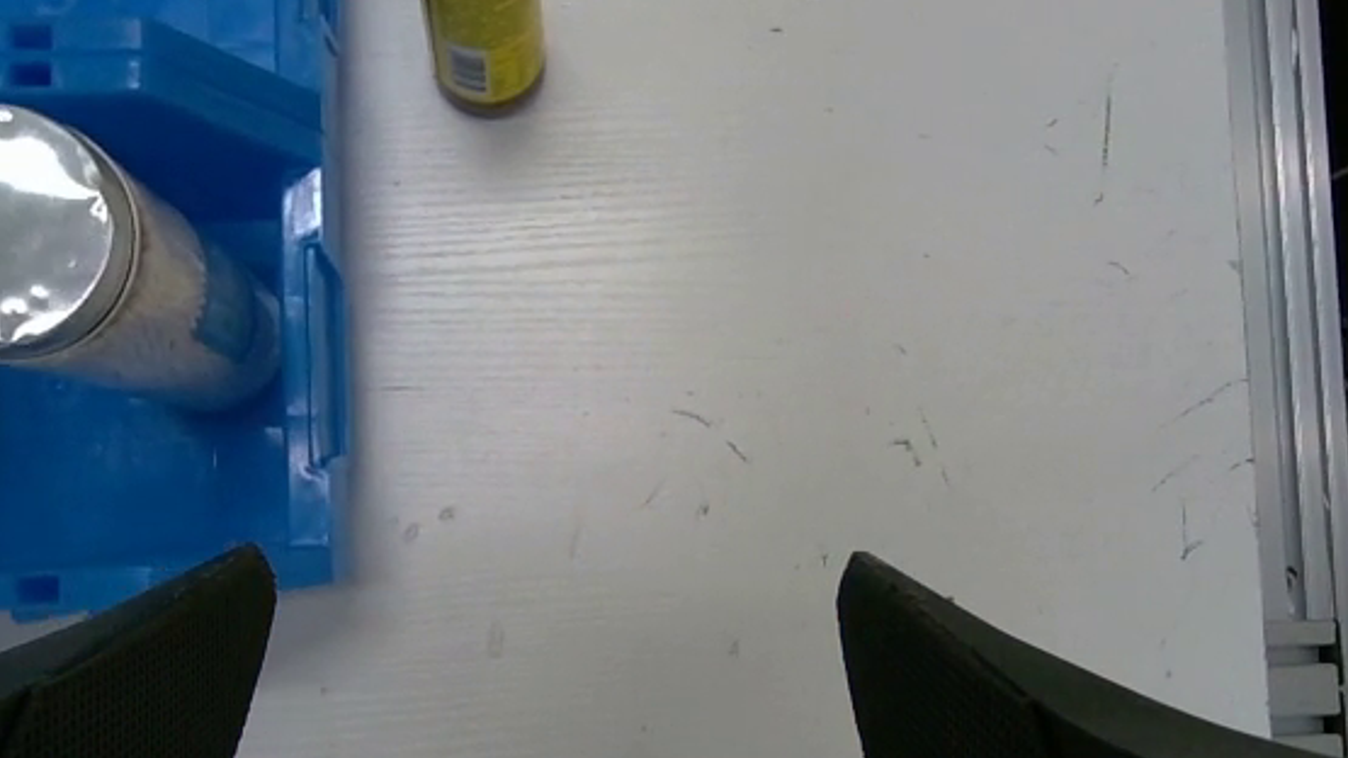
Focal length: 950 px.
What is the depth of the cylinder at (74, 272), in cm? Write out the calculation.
Physical size ≈ 5.1 cm
Edges: (27, 367), (124, 173)
Size in the image = √((124 - 27)² + (367 - 173)²) = 217 px
Distance from the camera = focal length × physical size / size in the image = 950 × 5.1 / 217 = 22.3 cm
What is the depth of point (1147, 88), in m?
0.389
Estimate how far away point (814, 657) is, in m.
0.373
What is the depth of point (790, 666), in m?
0.372
